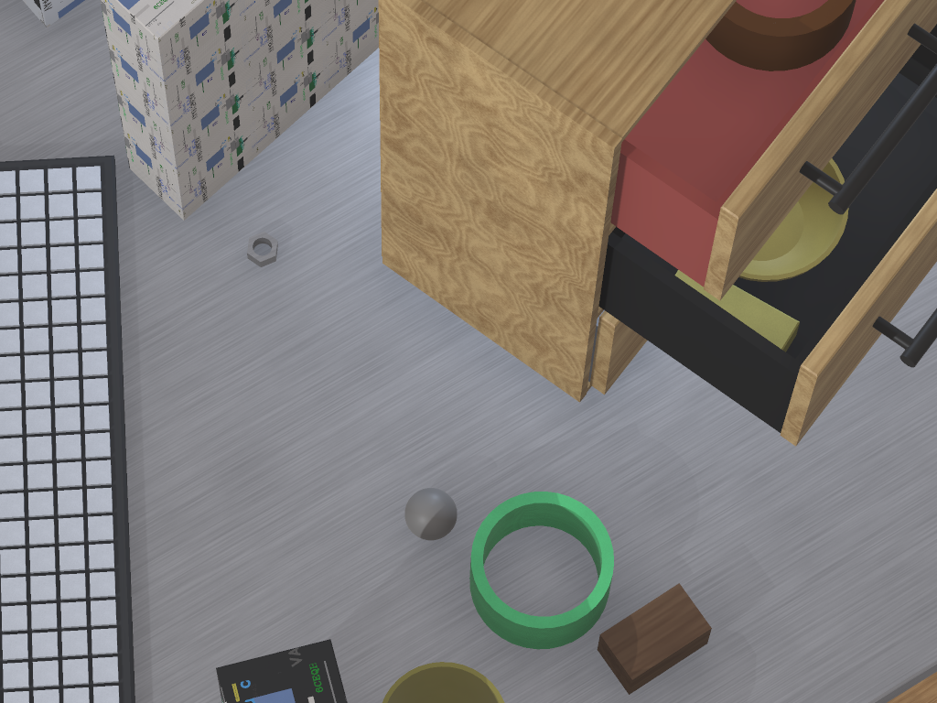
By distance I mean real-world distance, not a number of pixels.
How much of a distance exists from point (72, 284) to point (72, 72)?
0.163 metres

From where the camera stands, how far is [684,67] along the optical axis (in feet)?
7.154

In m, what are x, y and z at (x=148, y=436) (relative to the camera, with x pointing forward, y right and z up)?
(2.390, -0.210, -0.056)

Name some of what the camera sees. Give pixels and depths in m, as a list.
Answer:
- nut [257, 241]: 2.433 m

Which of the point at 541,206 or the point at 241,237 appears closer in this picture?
the point at 541,206

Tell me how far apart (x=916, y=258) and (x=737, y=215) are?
21.3cm

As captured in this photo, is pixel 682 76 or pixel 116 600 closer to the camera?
pixel 682 76

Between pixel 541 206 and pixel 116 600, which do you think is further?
pixel 116 600

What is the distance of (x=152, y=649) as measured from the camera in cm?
233.9

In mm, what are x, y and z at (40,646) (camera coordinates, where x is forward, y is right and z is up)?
(2320, -273, -189)

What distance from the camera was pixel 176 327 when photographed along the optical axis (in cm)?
241.7

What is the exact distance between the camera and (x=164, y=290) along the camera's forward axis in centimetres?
242.6

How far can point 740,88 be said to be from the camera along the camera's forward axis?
217.6 centimetres

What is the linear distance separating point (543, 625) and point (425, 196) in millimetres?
282

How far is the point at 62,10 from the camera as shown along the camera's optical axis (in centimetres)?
248.8

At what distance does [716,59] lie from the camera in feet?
7.160

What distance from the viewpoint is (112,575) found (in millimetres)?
2338

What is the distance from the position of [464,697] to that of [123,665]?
0.225 m
